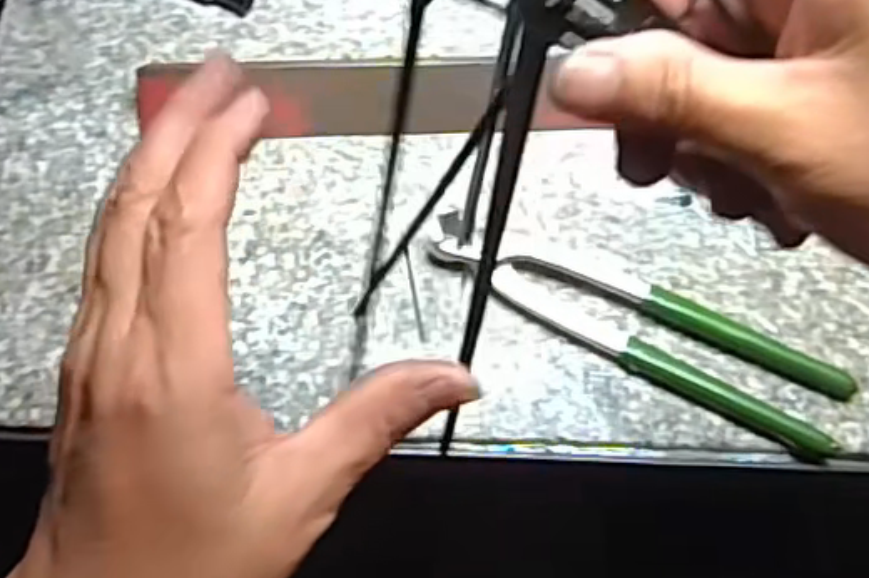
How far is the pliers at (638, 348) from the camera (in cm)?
44.9
